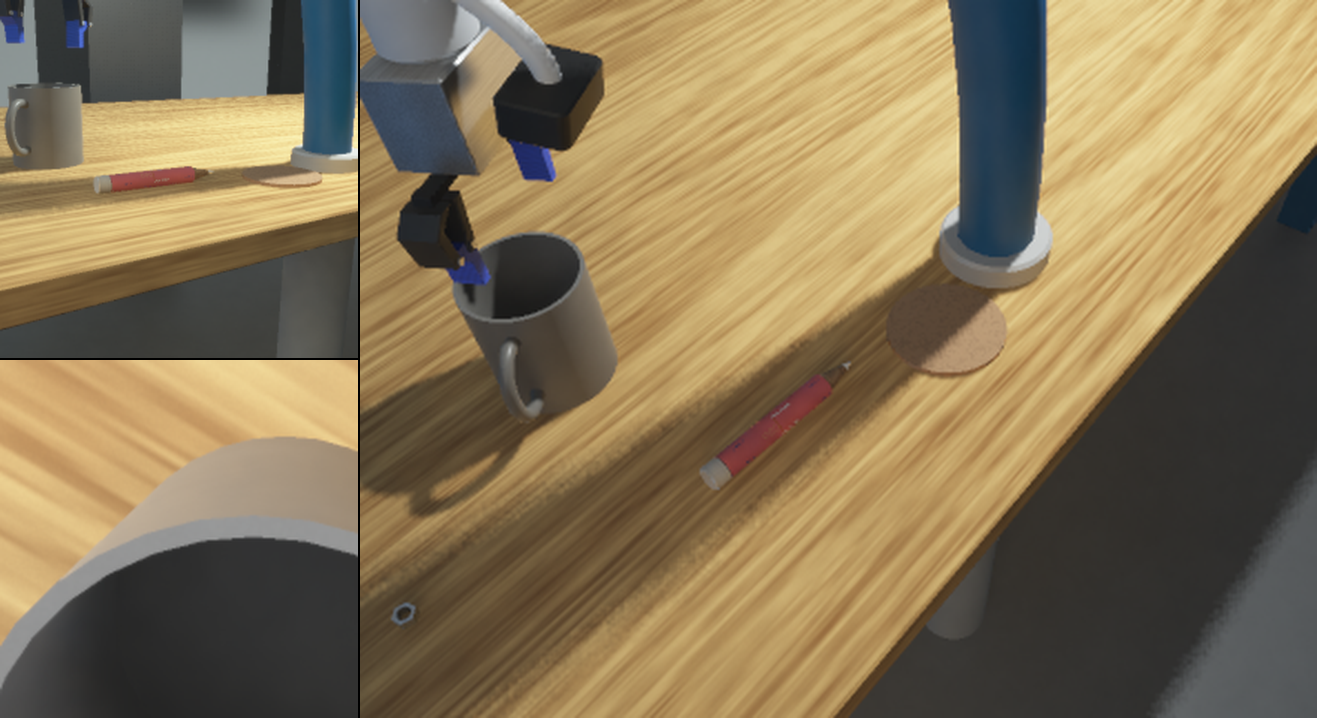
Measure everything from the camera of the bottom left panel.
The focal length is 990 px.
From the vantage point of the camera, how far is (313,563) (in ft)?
0.760

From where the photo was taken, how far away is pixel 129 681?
0.244 meters

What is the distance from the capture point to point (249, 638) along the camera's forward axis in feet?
0.780

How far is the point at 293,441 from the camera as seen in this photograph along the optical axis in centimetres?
22.1

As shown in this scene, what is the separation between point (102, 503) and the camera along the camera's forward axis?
240mm
